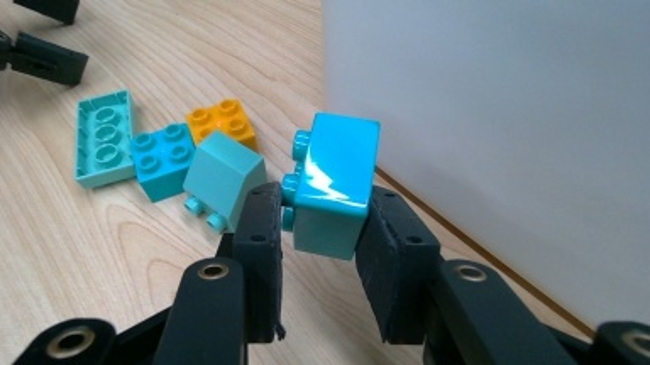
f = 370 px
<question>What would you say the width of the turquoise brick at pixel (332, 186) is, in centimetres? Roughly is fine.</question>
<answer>I'd put it at 2 centimetres.</answer>
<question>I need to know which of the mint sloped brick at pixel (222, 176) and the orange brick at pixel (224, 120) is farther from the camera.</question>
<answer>the orange brick</answer>
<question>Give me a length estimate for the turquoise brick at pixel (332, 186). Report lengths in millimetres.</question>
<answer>It measures roughly 43 millimetres.</answer>
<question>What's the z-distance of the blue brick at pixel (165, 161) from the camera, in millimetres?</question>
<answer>I'd estimate 187 millimetres.</answer>
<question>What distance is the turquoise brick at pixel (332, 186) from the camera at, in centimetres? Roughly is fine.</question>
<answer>The depth is 9 centimetres.</answer>
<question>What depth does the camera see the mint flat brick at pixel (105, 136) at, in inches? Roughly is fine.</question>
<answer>Depth: 9 inches.</answer>
